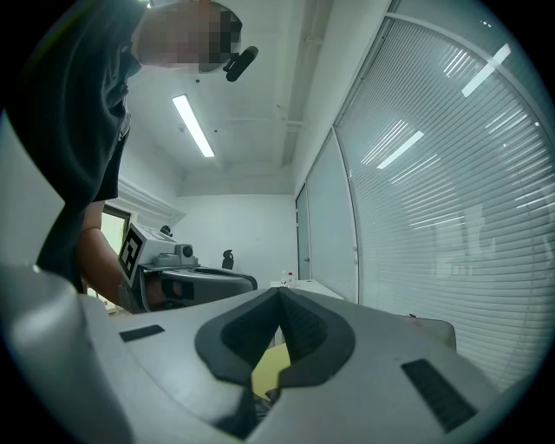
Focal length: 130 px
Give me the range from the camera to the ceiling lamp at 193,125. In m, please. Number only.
1.451
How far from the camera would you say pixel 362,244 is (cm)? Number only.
81.0
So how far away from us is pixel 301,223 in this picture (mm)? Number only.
2563
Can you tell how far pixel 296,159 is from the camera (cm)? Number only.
287.7
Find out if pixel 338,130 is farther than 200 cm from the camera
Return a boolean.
False
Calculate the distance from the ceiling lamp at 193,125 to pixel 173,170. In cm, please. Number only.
203.0
